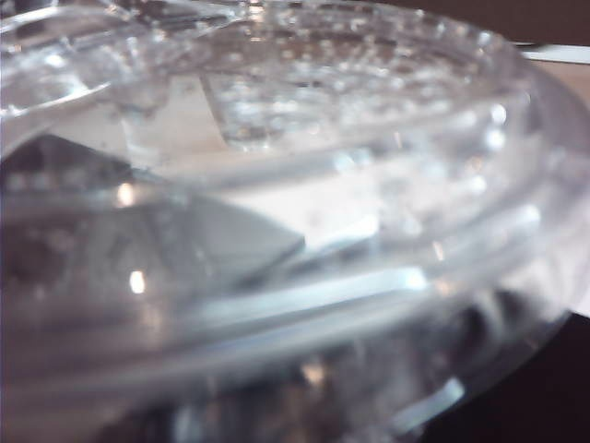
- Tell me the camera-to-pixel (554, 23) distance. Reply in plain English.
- Looks like 42.3 centimeters.
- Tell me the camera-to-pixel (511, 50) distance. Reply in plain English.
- Looks like 45.4 centimeters.
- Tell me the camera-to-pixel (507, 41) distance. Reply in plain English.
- Looks like 45.8 centimeters.
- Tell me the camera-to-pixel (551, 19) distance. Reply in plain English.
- Looks like 42.3 centimeters.
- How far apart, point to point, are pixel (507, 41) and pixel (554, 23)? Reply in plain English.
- It's about 4.7 centimeters.
